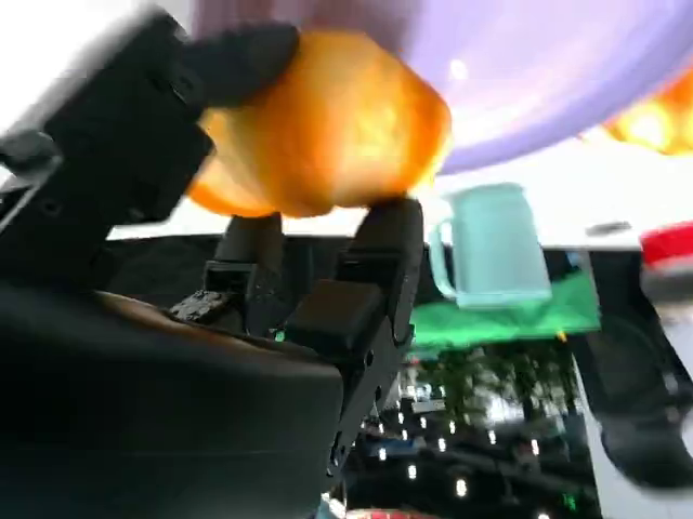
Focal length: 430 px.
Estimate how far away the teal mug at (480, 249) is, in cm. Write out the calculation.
True size ≈ 9.0 cm
Opposite edges: (430, 261), (537, 237)
Size in the image = √((537 - 430)² + (261 - 237)²) = 110 px
Distance = focal length × true size / size in the image = 430 × 9.0 / 110 = 35.2 cm
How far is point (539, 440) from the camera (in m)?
4.18
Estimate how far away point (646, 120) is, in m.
0.21
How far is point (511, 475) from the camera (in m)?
4.19
